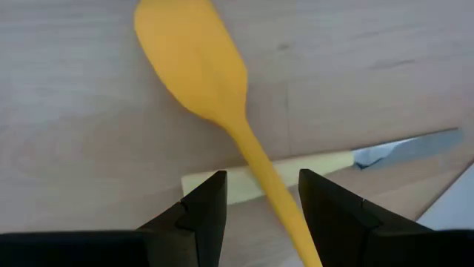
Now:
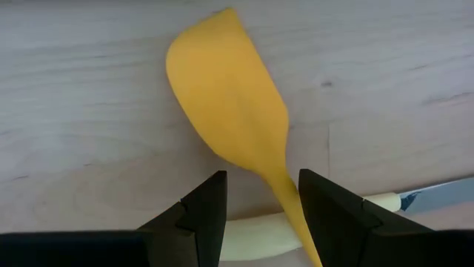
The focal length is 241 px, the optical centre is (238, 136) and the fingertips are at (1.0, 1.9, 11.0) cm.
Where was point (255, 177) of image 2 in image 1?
[220, 131]
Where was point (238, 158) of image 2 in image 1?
[205, 113]
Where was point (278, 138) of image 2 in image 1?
[239, 96]
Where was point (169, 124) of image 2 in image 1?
[138, 80]
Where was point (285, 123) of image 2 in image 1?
[245, 84]
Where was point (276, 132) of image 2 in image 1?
[237, 91]
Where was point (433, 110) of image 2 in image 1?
[383, 74]
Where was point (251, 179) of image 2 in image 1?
[216, 132]
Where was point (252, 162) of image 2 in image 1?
[217, 117]
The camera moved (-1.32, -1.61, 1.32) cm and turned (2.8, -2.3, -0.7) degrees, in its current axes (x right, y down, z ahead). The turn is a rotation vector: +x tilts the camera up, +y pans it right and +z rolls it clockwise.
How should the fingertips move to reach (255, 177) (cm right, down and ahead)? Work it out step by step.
Same point in image 1: (220, 131)
Lens distortion: small
With the camera's turn undone = (220, 131) rotated by (-2.8, 2.3, 0.7) degrees = (230, 143)
Parallax in y = 143 - 177 = -34 px
Pixels from centre = 143 - 136 = 7 px
Depth = (focal length · move down - pixels from centre · move ahead) / parallax = (241 · (-1.61) - 7 · 1.32) / (-34) = (-388.01 - 9.24) / (-34) = -397.25 / (-34) = 11.7 cm
Right of the camera = (x - centre x) · depth / focal length = (255 - 238) · 11.7 / 241 = 0.8 cm
Down from the camera = (y - centre y) · depth / focal length = (177 - 136) · 11.7 / 241 = 2.0 cm
Offset = (right, down, depth) - fingertips = (0.8, 2.0, 11.7) - (1.0, 1.9, 11.0) = (-0.2, 0.1, 0.7) cm
If I closed now, would that point be between the fingertips? maybe
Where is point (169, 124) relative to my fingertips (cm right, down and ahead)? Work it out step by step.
Same point in image 1: (138, 80)
Lens distortion: small
With the camera's turn undone = (138, 80) rotated by (-2.8, 2.3, 0.7) degrees = (151, 92)
Parallax in y = 92 - 124 = -32 px
Pixels from centre = 92 - 136 = -44 px
Depth = (focal length · move down - pixels from centre · move ahead) / parallax = (241 · (-1.61) - (-44) · 1.32) / (-32) = (-388.01 - (-58.08)) / (-32) = -329.93 / (-32) = 10.3 cm
Right of the camera = (x - centre x) · depth / focal length = (169 - 238) · 10.3 / 241 = -2.9 cm
Down from the camera = (y - centre y) · depth / focal length = (124 - 136) · 10.3 / 241 = -0.5 cm
Offset = (right, down, depth) - fingertips = (-2.9, -0.5, 10.3) - (1.0, 1.9, 11.0) = (-3.9, -2.4, -0.7) cm
If I closed now, would that point be between the fingertips? no
